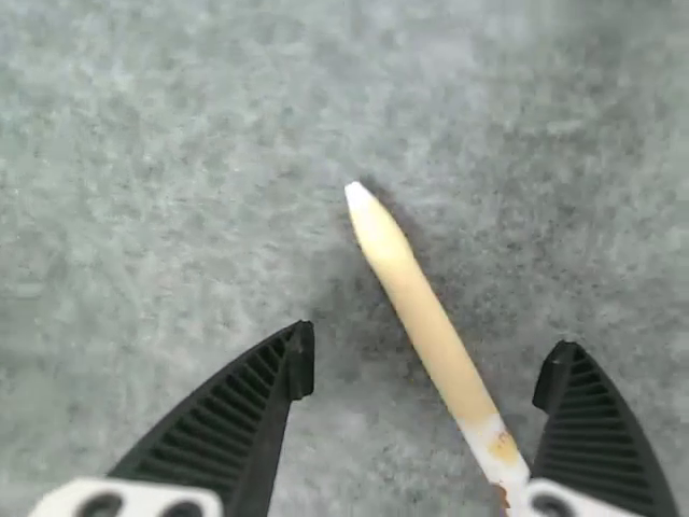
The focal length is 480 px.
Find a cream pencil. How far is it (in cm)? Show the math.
Location: (401, 275)
Opposite edges: (419, 357), (458, 336)
Size in the image = √((458 - 419)² + (357 - 336)²) = 44 px
Actual size ≈ 1.1 cm
Distance from the camera = focal length · actual size / size in the image = 480 · 1.1 / 44 = 12.0 cm
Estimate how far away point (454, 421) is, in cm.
13.1
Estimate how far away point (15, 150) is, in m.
0.123
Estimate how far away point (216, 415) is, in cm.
9.5
